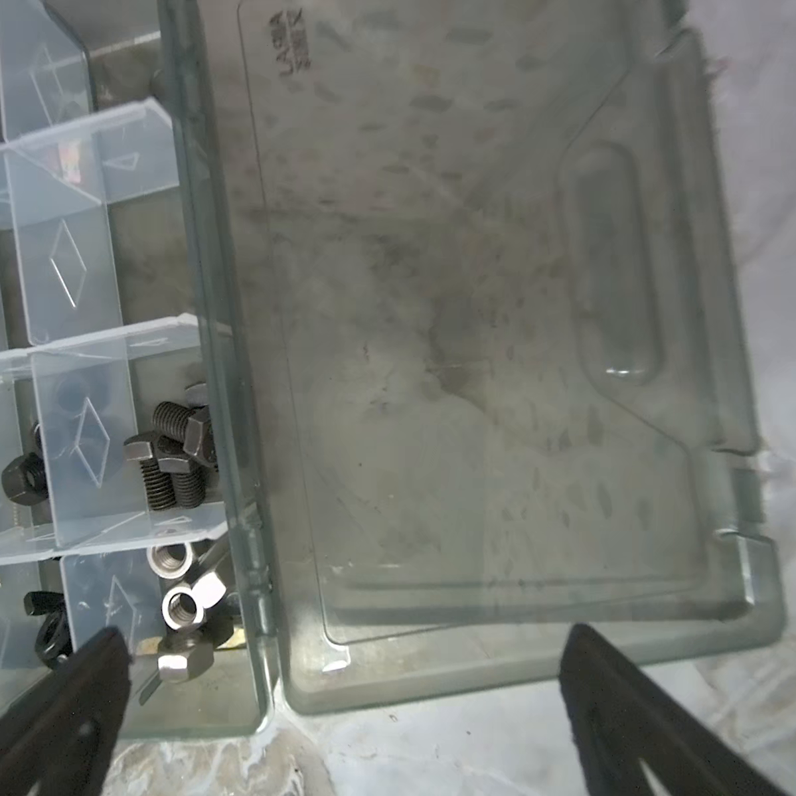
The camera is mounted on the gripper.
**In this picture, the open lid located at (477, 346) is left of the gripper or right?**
right

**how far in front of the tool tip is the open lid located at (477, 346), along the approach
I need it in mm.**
128

